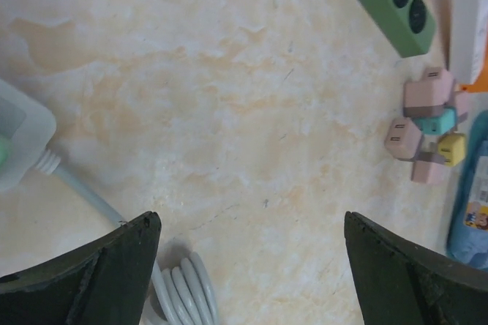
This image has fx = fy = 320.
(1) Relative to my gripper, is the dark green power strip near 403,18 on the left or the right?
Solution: Right, as far as I can tell.
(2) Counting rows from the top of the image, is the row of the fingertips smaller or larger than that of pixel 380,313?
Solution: The row number is smaller for the fingertips.
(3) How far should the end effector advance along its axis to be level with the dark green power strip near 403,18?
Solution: The dark green power strip near 403,18: 11 inches.
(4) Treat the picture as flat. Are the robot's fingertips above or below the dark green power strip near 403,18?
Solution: In the picture, the robot's fingertips are below the dark green power strip near 403,18.
